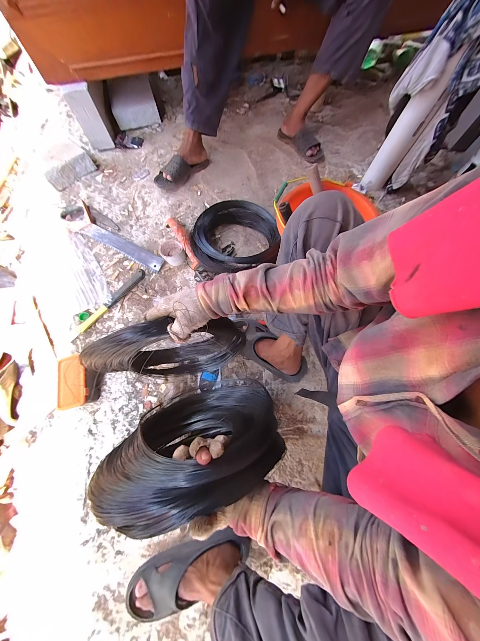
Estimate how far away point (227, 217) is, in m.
0.70
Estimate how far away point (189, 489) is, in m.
0.39
